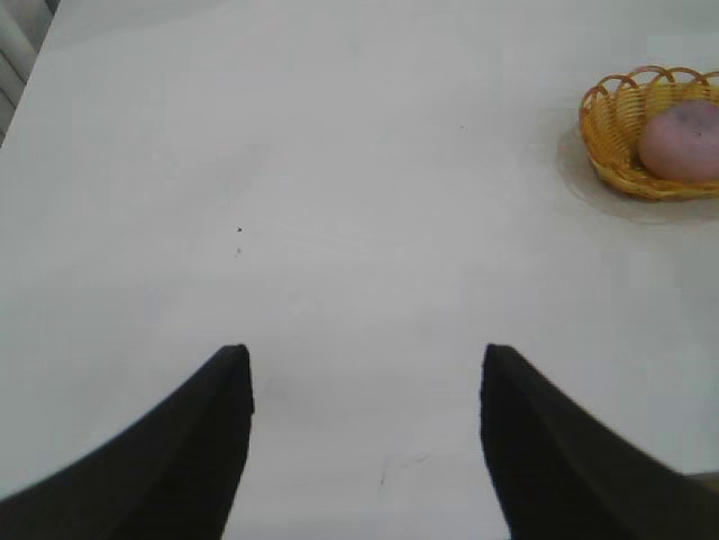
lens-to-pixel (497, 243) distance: 16.3 in
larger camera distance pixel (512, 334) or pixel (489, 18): pixel (489, 18)
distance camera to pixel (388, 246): 16.4 in
